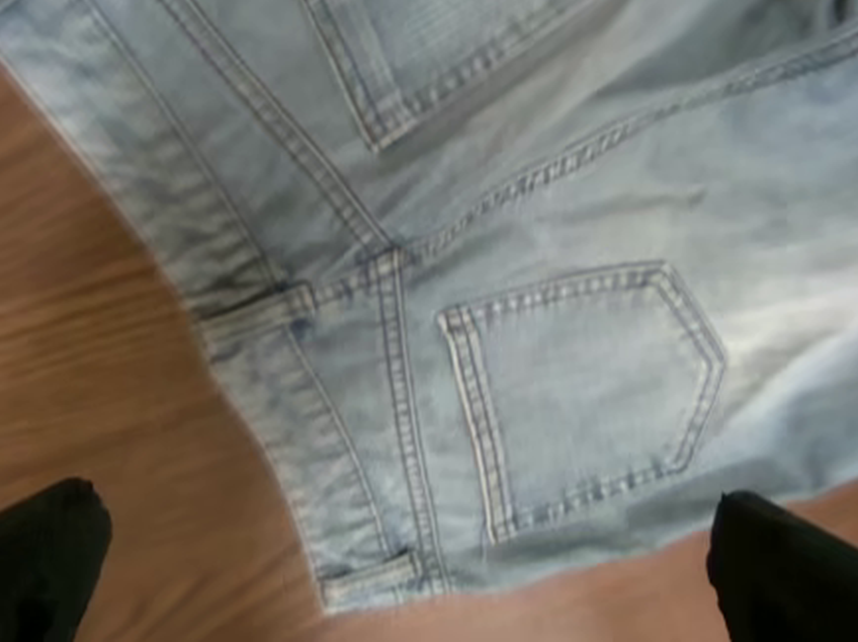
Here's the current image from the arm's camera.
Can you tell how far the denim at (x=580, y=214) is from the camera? Its depth is about 0.291 m.
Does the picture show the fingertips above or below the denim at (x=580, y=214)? In the picture, the fingertips are below the denim at (x=580, y=214).
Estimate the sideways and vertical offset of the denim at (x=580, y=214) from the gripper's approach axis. To line the gripper up with the denim at (x=580, y=214) in its own frame, it should move 0.077 m to the right and 0.026 m down.
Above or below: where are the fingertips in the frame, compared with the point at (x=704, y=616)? The fingertips appear above the point at (x=704, y=616) in the frame.
